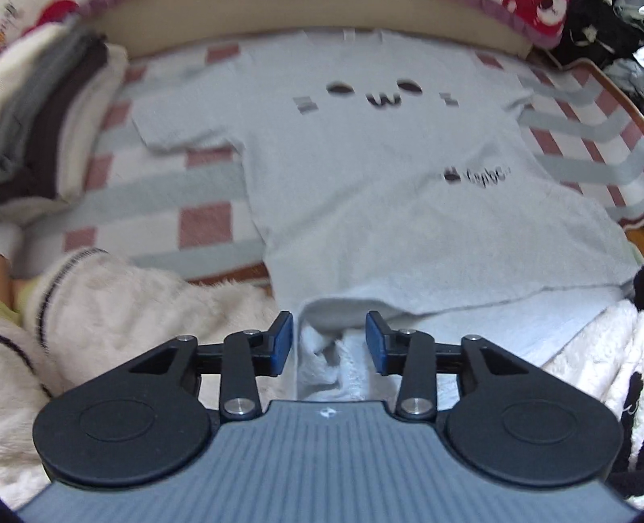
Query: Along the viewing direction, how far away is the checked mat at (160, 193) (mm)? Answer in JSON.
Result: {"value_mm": 345}
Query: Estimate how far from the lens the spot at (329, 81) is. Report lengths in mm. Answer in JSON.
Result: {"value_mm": 451}
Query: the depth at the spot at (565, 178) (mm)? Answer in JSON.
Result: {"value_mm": 404}
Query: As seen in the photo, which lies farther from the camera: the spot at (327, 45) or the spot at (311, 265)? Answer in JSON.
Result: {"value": "spot at (327, 45)"}
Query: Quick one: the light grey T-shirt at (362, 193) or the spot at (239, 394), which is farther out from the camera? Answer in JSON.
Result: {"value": "light grey T-shirt at (362, 193)"}
